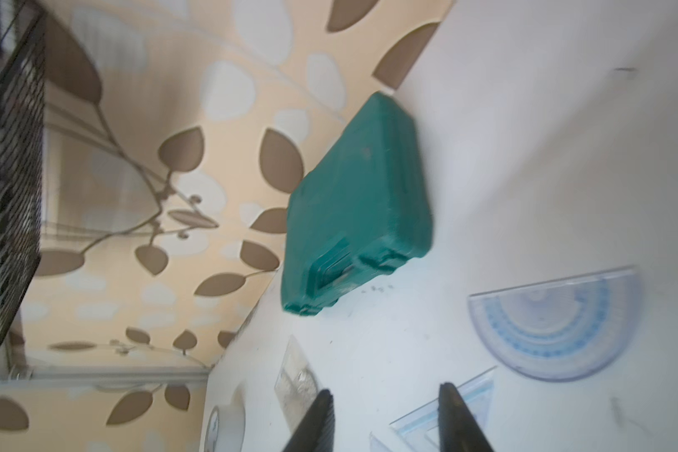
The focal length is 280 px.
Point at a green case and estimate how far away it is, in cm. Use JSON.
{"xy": [357, 211], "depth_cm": 29.4}
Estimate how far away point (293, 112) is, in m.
0.42
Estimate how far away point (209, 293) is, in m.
0.64
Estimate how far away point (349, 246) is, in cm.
29.1
